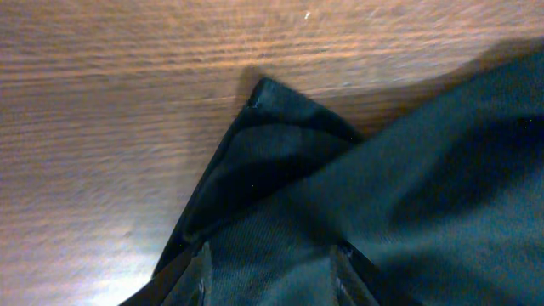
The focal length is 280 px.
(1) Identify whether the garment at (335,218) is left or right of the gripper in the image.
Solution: right
